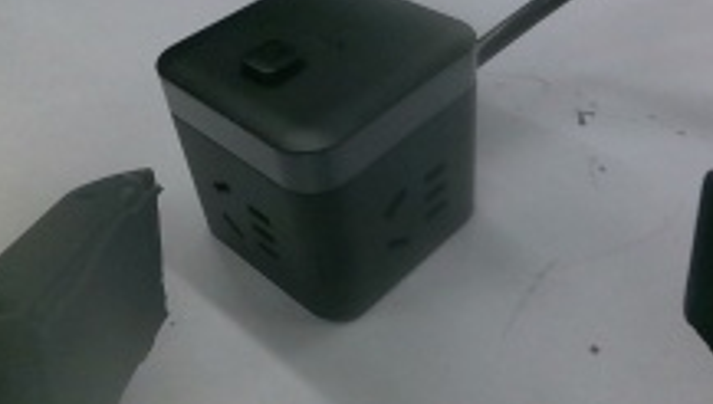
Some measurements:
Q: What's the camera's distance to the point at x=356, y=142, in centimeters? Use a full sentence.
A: The distance between the lens and the point at x=356, y=142 is 14.5 cm.
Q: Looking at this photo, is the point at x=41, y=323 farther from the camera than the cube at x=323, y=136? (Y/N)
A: N
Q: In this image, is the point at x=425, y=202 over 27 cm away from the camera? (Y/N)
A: N
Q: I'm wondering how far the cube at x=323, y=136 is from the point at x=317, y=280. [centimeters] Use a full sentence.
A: Measured in 3D, the distance from the point at x=317, y=280 to the cube at x=323, y=136 is 4.1 cm.
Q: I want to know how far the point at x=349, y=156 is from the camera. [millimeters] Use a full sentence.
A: The z-distance from the camera to the point at x=349, y=156 is 146 mm.
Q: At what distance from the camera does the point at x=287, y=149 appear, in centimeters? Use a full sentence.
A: Looking through the camera, the point at x=287, y=149 is about 14.2 cm away.
